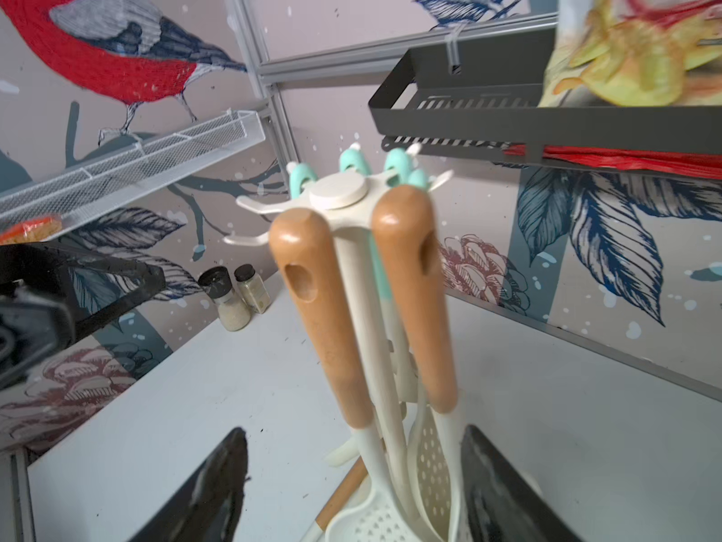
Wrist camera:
For alignment with the cream kitchen utensil rack near (337, 194), what lateral step should the arm take (cm)?
=> 0.7 to the left
gripper pushed 20 centimeters where it points... still short of the cream kitchen utensil rack near (337, 194)? Reply YES or NO.
=> NO.
